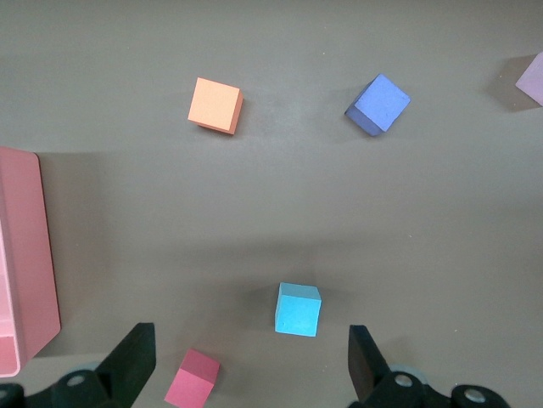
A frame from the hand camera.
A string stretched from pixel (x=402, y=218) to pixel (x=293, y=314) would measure 23.4 cm.
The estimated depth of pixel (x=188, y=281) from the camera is 54.0 cm.
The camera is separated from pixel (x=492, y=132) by 52.2 cm.
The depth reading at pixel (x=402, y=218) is 53.5 cm.
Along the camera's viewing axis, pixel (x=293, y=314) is 48.6 cm out.
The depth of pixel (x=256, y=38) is 50.0 cm.
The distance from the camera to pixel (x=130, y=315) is 54.5 cm.
